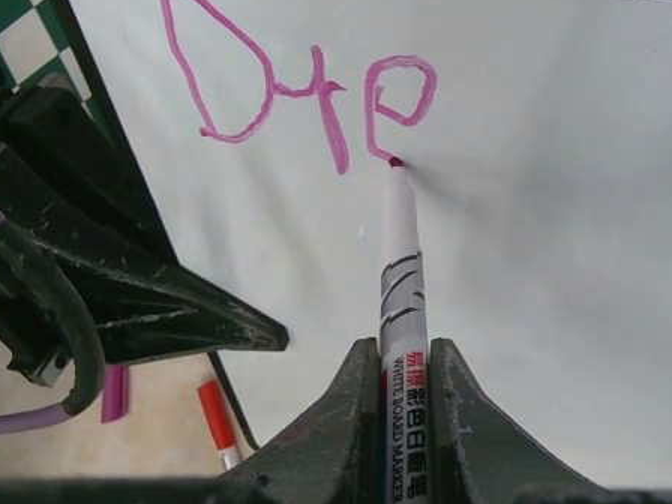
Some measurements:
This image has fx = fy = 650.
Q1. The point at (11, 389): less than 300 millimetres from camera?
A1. no

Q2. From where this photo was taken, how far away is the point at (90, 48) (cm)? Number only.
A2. 18

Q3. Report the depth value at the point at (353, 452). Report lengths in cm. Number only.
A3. 8

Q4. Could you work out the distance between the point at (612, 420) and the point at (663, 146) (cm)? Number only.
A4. 14

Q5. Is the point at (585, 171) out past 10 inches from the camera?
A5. no

